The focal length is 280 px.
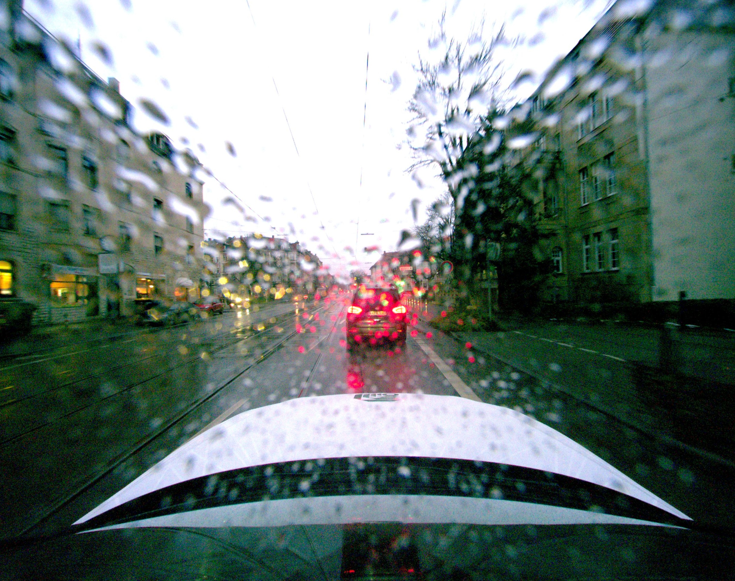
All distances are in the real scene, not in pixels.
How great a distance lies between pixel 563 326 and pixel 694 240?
10621mm

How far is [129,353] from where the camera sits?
8149mm

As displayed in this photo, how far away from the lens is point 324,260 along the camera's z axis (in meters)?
43.3

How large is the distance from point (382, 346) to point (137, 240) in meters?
26.0

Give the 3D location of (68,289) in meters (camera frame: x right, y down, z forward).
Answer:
(-21.00, 0.04, 18.98)

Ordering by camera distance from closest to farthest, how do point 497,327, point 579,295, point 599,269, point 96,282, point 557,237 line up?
point 497,327 < point 579,295 < point 599,269 < point 557,237 < point 96,282

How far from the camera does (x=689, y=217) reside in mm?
13536

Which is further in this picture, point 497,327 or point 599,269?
point 599,269

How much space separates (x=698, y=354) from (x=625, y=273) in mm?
11032

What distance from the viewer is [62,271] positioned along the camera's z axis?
661 inches

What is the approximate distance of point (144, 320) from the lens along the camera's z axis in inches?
634

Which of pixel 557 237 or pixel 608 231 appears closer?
pixel 608 231

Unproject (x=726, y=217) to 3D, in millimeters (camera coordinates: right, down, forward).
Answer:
(17514, -3501, 13609)

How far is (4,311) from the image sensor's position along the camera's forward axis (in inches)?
457

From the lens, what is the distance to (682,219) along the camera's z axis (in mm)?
13493

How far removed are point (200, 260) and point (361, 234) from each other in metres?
19.7

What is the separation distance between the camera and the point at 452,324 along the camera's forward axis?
10.5 m

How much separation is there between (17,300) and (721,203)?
120 ft

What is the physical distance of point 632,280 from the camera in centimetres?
1380

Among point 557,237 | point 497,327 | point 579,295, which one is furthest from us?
point 557,237

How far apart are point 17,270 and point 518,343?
24.5m

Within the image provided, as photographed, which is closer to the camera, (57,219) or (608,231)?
(608,231)

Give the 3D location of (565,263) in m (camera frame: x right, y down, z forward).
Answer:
(12.46, -1.59, 17.82)
